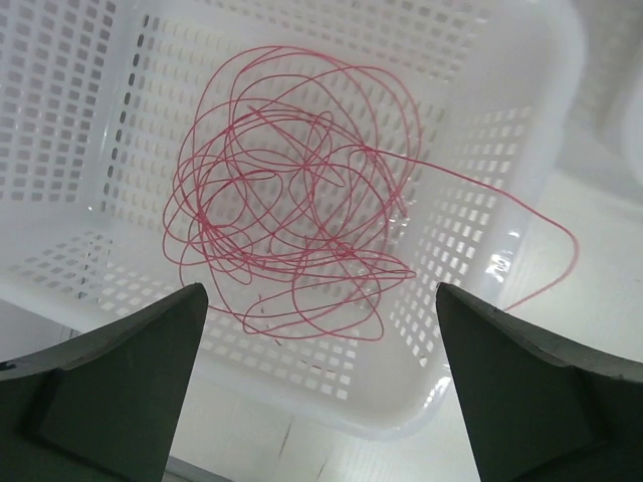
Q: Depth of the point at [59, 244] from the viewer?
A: Approximately 30.8 cm.
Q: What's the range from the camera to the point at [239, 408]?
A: Approximately 36.5 cm.
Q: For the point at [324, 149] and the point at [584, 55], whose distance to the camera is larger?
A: The point at [324, 149].
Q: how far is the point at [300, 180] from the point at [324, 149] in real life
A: Approximately 3.1 cm.
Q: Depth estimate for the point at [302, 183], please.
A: Approximately 32.0 cm.
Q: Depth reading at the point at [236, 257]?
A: Approximately 33.7 cm.
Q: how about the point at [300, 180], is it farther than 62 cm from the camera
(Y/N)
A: N.
